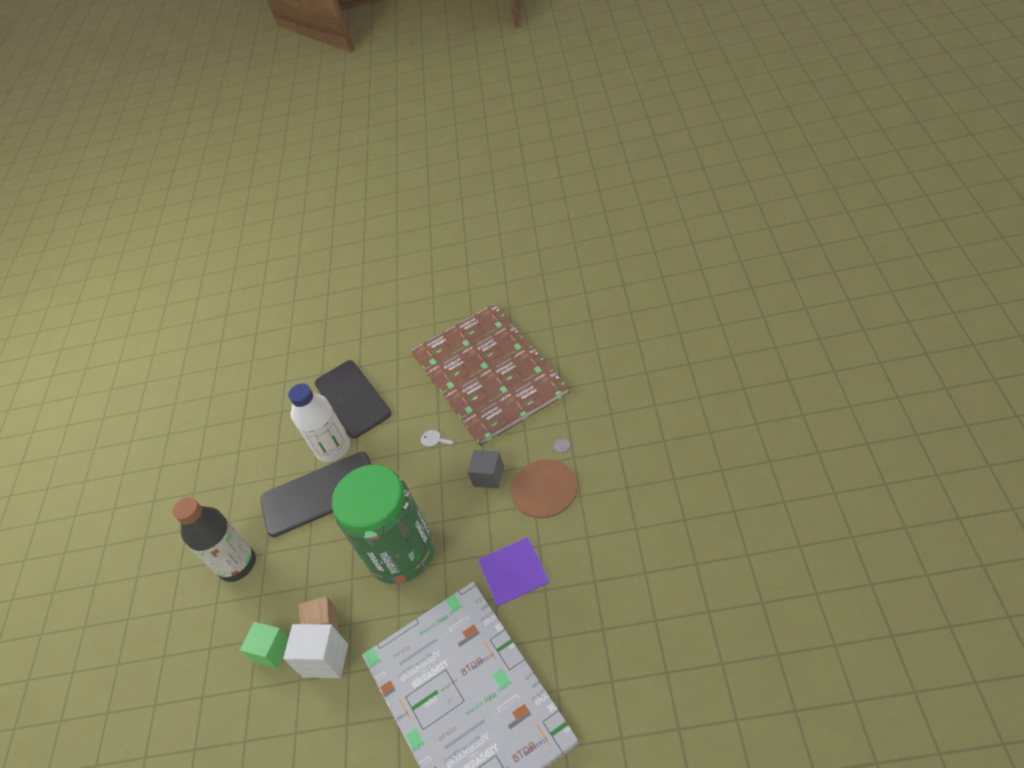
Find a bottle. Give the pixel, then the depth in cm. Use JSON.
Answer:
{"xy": [214, 540], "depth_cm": 102.2}

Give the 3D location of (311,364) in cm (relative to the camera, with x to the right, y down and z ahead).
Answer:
(-31.1, -3.0, 131.4)

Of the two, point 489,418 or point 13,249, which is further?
point 13,249

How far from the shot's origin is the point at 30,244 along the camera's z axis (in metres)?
1.681

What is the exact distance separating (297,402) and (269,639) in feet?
0.972

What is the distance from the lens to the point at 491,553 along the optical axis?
1.041 meters

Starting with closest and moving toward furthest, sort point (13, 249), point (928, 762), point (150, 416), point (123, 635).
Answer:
point (928, 762), point (123, 635), point (150, 416), point (13, 249)

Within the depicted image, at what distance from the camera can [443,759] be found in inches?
34.90

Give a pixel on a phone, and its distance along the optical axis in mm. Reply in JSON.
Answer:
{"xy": [353, 399], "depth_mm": 1239}

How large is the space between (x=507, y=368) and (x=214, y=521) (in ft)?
1.461

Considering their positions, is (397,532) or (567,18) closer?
(397,532)

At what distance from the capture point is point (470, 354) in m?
1.249

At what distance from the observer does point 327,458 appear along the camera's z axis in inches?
46.38

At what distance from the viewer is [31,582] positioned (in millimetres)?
1151

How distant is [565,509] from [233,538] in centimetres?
41.5

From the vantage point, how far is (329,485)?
1.148 meters

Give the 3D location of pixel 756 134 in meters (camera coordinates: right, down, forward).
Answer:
(0.423, -0.432, 1.464)

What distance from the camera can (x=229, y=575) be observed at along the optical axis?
3.531 feet

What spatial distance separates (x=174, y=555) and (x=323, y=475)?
0.222 metres
